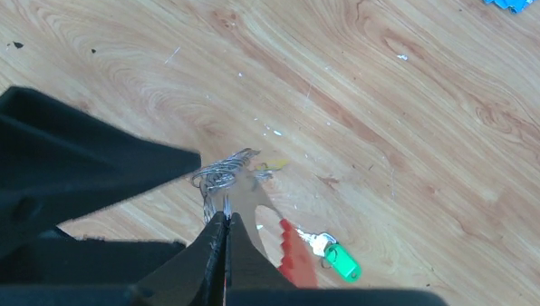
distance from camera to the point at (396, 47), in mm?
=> 420 millimetres
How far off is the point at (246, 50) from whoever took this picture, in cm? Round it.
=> 40 centimetres
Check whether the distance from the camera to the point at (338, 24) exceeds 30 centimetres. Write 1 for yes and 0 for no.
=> 1
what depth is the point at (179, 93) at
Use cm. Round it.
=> 39 centimetres
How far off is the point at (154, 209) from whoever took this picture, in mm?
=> 394 millimetres
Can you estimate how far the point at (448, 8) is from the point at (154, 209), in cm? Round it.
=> 37 centimetres
